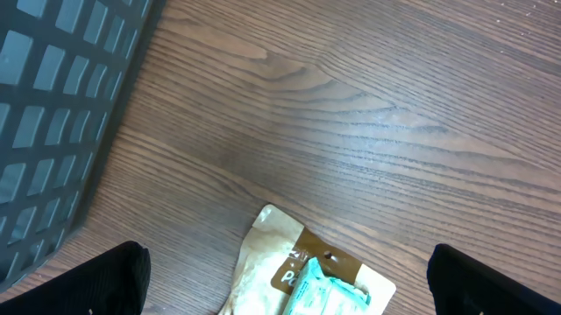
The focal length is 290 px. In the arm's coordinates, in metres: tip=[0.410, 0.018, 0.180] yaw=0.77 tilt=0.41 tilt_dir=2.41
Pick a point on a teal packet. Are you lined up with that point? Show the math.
Teal packet: pixel (324, 296)
Where the gripper would land: (287, 184)
Error right in the image ≈ 0.035 m
Error up in the image ≈ -0.094 m
Image right, in the arm's axes = (cos(yaw), sin(yaw)) = (cos(0.77), sin(0.77)) = (0.718, 0.696)
Image up, in the arm's axes = (-sin(yaw), cos(yaw)) = (-0.696, 0.718)
Move = error right * image right + error up * image up = 0.035 * (0.718, 0.696) + (-0.094) * (-0.696, 0.718) = (0.091, -0.043) m
Goal = tip + move = (0.410, 0.018) + (0.091, -0.043) = (0.501, -0.025) m
Length of the move = sqrt(0.091^2 + (-0.043)^2) = 0.101 m
Lined up (within 0.02 m)? 0.101 >= 0.02, so no
